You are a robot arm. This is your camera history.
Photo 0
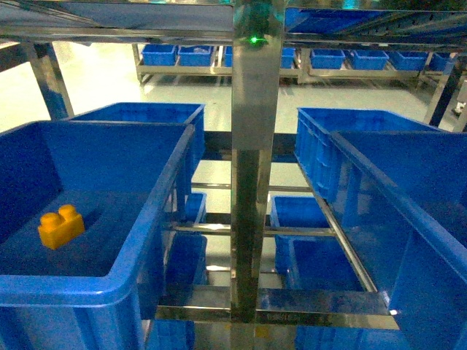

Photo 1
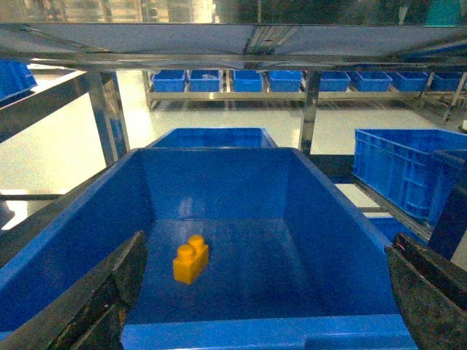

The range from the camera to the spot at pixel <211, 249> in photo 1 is 22.5 inches.
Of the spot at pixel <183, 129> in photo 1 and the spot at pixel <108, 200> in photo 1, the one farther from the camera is the spot at pixel <183, 129> in photo 1.
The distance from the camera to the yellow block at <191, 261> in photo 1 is 18.5 inches.
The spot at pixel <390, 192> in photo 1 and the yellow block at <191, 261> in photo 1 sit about 24.4 inches from each other.
